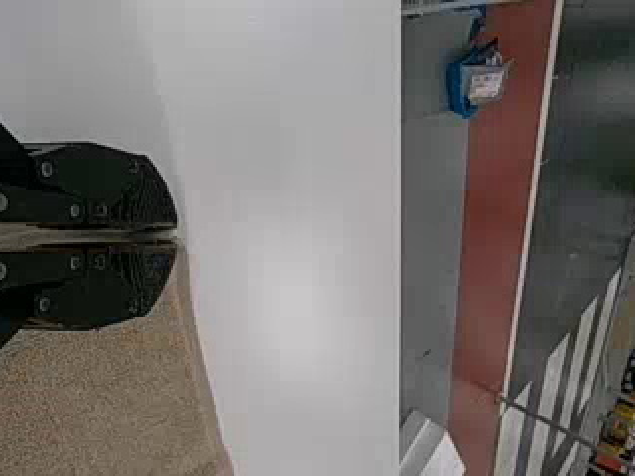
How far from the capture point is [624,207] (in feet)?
16.149

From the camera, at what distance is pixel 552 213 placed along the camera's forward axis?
323.5cm

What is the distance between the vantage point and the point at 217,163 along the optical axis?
260 millimetres

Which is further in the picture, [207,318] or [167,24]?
[207,318]

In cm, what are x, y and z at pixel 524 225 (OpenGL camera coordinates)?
(141.2, 8.8, -290.8)

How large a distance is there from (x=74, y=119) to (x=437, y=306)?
2.208 meters

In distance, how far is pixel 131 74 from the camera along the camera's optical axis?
0.712 feet

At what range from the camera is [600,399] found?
22.809 ft

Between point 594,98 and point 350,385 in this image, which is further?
point 594,98

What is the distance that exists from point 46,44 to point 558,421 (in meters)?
6.530

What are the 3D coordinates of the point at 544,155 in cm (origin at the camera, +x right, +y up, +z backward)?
(151.2, 54.8, -283.5)

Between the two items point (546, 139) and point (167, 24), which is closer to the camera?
point (167, 24)

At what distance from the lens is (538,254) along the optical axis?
326.5cm

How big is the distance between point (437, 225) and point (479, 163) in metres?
0.461

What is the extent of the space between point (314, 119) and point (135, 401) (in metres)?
0.217

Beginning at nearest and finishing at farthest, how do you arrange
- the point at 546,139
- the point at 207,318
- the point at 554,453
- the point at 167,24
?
the point at 167,24 → the point at 207,318 → the point at 546,139 → the point at 554,453

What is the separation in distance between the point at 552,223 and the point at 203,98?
358.8 cm

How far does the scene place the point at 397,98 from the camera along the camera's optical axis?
342mm

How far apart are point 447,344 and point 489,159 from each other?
105.5 centimetres

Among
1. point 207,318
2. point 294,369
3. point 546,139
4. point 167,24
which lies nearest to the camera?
point 167,24

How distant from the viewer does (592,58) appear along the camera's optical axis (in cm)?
300.4

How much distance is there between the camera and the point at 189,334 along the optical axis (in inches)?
10.98

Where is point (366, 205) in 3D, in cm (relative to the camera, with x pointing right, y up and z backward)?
(4.0, 2.7, -35.4)
